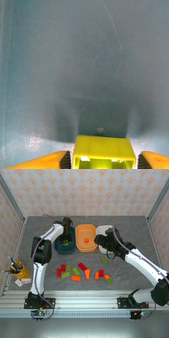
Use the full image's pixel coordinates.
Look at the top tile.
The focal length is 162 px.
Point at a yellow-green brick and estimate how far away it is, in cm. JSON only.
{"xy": [103, 151], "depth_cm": 8.4}
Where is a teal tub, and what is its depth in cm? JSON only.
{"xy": [96, 61], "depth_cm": 8.8}
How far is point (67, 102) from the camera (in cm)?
9.5
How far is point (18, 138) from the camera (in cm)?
10.1
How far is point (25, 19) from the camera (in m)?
0.081
